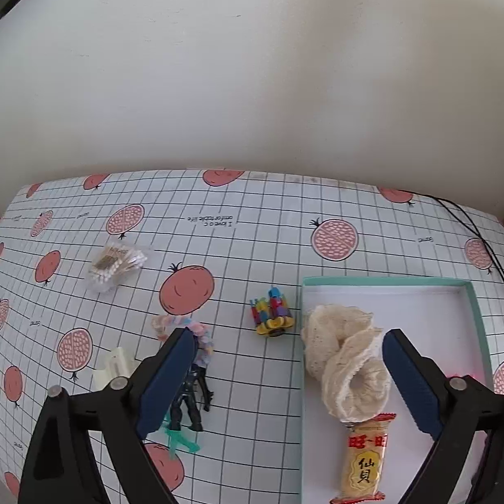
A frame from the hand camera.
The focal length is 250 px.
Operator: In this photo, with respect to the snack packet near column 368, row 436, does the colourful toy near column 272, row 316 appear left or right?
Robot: left
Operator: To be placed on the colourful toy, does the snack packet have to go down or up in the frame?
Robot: up
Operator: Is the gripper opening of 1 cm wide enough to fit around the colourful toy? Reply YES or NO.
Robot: NO
